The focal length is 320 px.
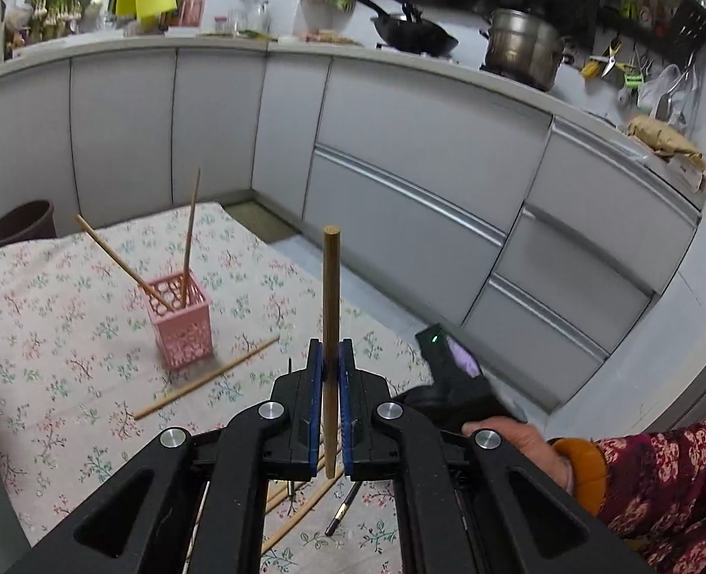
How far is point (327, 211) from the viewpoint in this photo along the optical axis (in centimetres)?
109.4

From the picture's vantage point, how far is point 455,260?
2.752 feet

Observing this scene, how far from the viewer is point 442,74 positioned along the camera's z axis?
633mm

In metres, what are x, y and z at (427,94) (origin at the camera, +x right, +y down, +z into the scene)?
(0.203, -0.498, 0.697)

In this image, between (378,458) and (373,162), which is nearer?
(378,458)

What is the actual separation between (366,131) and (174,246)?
2.112ft

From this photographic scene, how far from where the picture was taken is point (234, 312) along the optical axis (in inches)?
17.96

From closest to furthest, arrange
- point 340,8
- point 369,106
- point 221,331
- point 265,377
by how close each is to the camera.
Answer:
point 265,377 < point 221,331 < point 369,106 < point 340,8

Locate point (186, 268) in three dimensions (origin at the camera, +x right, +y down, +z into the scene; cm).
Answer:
(-20.6, -2.1, 35.1)

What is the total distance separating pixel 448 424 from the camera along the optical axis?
0.700 feet

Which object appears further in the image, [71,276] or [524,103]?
[524,103]

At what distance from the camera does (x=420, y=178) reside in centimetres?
81.6

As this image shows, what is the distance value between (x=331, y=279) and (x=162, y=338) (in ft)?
0.946

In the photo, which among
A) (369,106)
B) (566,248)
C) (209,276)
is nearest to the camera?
(209,276)

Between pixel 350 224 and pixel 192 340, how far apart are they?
778mm

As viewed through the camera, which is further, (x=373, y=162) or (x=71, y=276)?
(x=373, y=162)

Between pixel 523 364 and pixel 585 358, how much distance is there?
0.624ft

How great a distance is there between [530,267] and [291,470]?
2.575ft

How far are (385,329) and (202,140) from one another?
3.423 ft

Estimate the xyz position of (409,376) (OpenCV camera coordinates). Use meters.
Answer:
(0.081, 0.127, 0.432)

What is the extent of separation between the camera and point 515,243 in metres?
0.704

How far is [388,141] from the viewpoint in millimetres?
835

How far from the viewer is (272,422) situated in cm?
7.3
